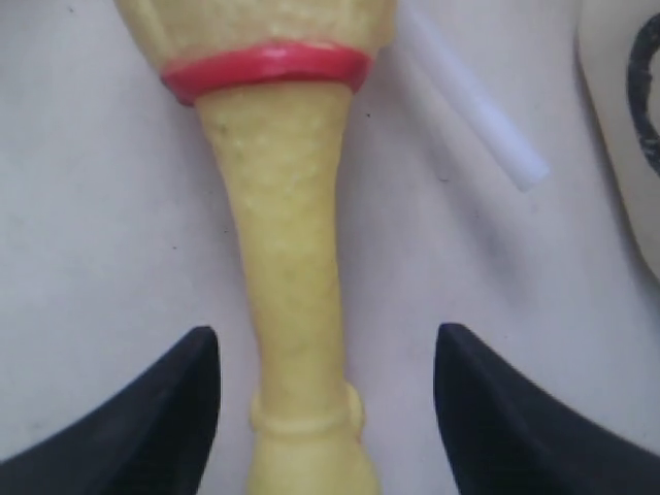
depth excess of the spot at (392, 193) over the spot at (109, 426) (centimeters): 10.9
